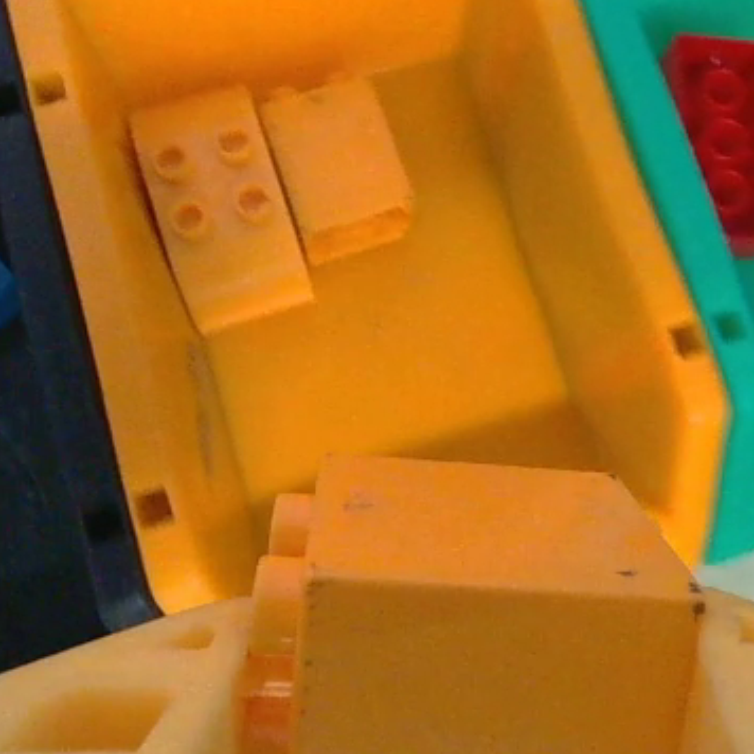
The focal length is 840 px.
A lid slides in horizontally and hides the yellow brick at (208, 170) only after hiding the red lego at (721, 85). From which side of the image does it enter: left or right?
right
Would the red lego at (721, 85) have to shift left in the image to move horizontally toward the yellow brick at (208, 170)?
yes
